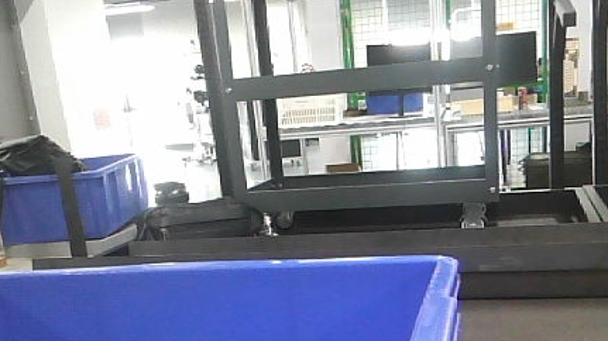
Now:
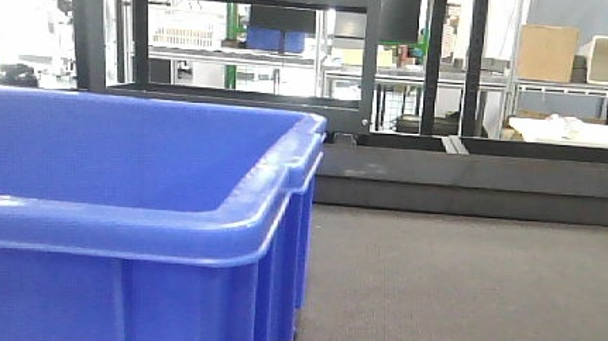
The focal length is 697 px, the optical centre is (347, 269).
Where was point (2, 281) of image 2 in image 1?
out of view
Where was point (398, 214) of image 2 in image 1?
[539, 304]
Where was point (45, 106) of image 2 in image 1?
[207, 278]
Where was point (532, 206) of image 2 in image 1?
out of view
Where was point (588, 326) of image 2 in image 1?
out of view
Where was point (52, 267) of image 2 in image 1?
out of view
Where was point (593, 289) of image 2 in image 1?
out of view
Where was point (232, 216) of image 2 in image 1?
out of view
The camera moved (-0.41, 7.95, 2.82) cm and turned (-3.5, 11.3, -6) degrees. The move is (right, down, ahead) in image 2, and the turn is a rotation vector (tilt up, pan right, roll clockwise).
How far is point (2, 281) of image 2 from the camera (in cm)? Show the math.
Same point in image 1: out of view, so can't triangulate
Depth: about 24.9 cm
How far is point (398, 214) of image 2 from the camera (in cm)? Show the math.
Same point in image 1: (539, 304)
Lens distortion: small
Corrected for the turn = (539, 304) rotated by (3.5, -11.3, 6) degrees = (395, 273)
Disparity in y = 273 - 214 = 59 px
Pixels from centre = 273 - 269 = 4 px
Depth = (focal length * move down - pixels from centre * move ahead) / disparity = (697 * 7.95 - 4 * 2.82) / 59 = (5541.15 - 11.28) / 59 = 5529.87 / 59 = 93.7 cm
